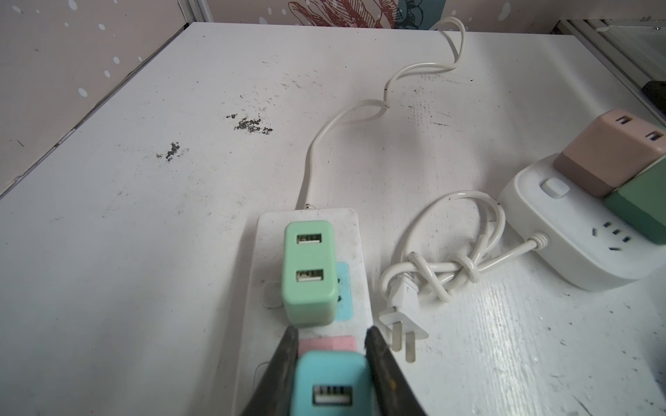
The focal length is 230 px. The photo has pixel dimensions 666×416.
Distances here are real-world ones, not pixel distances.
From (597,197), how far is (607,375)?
116 mm

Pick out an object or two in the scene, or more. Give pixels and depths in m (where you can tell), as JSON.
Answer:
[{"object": "blue plug", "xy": [330, 381], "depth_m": 0.073}, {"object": "pink socket panel", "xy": [326, 344]}, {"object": "mint plug", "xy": [308, 269], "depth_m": 0.108}, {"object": "white multi-socket", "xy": [562, 231], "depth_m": 0.169}, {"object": "loose corded plug", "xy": [400, 316], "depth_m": 0.141}, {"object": "bench", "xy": [144, 216], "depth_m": 0.219}]

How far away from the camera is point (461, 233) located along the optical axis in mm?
203

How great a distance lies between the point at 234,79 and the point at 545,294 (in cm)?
42.0

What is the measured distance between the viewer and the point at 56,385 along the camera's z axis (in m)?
0.149

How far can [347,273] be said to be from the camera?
15.1 centimetres

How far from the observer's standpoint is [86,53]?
1.089 feet

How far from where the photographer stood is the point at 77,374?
0.499ft

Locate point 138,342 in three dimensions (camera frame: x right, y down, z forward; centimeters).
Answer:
(-13.4, 9.1, 16.2)

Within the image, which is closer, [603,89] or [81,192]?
[81,192]

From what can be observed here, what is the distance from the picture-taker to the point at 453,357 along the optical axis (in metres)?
0.153

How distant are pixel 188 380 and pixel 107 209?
0.176m

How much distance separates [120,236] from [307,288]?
0.674 feet

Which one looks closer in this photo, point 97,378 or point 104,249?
point 97,378

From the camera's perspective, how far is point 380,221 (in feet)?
0.690

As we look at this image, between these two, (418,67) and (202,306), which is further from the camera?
(418,67)

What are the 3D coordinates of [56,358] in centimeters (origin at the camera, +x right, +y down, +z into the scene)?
(-18.6, 9.8, 15.8)

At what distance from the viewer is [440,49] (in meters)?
0.385
